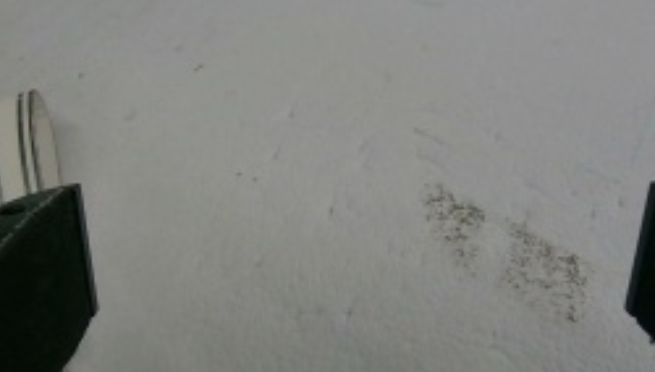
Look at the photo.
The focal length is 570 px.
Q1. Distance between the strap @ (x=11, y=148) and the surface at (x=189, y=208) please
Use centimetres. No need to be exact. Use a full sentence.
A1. As the crow flies, the strap @ (x=11, y=148) to the surface at (x=189, y=208) is 5 cm.

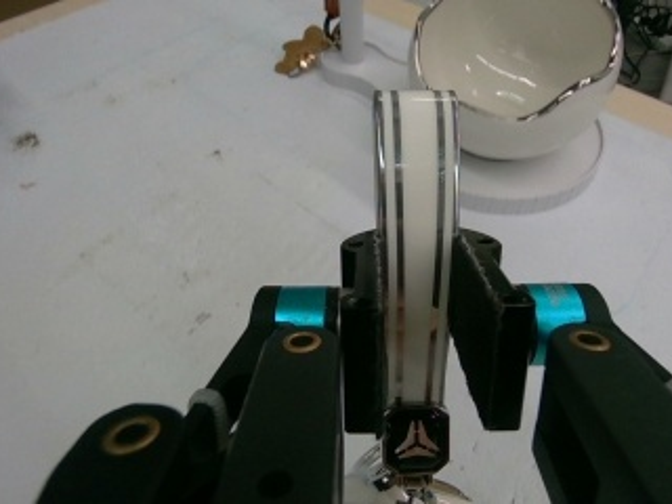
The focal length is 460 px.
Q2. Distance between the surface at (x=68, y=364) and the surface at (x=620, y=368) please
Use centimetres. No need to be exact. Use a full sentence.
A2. As the crow flies, the surface at (x=68, y=364) to the surface at (x=620, y=368) is 28 cm.

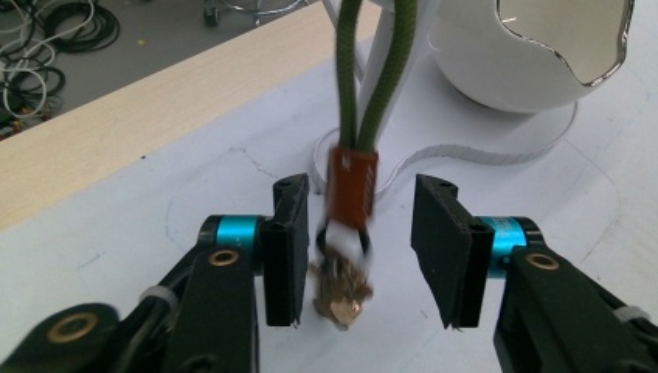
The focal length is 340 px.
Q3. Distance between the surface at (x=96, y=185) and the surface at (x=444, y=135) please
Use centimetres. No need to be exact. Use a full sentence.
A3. As the crow flies, the surface at (x=96, y=185) to the surface at (x=444, y=135) is 24 cm.

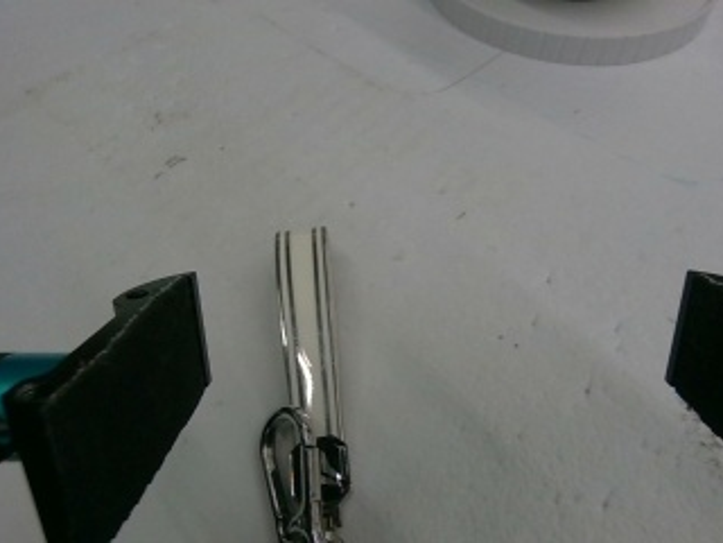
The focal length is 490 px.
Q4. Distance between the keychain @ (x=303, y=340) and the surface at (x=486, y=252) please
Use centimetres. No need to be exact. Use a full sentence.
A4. As the crow flies, the keychain @ (x=303, y=340) to the surface at (x=486, y=252) is 8 cm.

